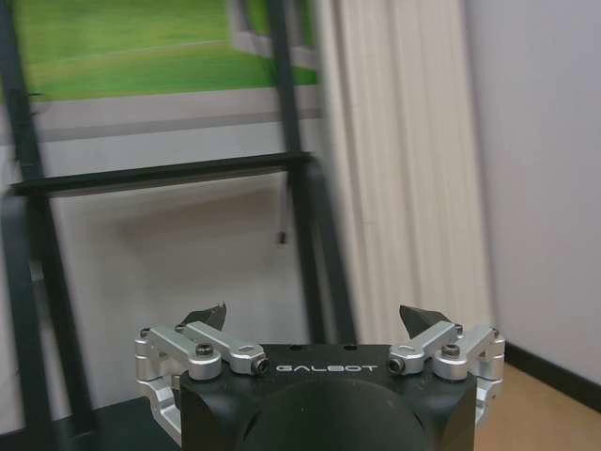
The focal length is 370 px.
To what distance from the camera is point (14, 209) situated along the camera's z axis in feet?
1.878

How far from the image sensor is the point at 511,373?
0.910 meters

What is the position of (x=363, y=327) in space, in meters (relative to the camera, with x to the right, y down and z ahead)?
(0.160, 0.234, 0.869)

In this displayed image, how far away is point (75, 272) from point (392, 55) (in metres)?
0.879

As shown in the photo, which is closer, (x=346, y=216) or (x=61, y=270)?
(x=61, y=270)

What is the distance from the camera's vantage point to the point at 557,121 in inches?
28.88

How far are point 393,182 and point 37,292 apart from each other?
73.0 centimetres

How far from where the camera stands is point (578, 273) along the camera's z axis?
0.744 meters

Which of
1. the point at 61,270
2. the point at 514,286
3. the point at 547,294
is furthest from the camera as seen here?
the point at 514,286

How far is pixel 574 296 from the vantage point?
0.761m

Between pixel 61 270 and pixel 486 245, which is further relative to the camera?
pixel 486 245

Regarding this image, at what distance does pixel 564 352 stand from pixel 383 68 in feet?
2.477

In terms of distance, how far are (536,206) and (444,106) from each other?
0.309m

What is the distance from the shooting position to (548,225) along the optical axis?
78.8 cm

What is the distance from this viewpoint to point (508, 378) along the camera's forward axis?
0.890 metres

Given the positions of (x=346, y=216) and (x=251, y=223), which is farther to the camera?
(x=251, y=223)

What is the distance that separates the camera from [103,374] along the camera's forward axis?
86.3cm

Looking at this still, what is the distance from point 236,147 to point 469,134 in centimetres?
57.5

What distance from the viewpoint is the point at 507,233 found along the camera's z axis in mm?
890

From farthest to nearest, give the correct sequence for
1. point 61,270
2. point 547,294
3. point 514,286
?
point 514,286, point 547,294, point 61,270

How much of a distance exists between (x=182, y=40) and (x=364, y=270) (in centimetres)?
68.3

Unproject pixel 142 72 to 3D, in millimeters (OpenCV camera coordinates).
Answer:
(-351, -356, 830)

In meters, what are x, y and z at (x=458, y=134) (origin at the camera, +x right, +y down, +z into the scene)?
(0.396, -0.229, 0.889)
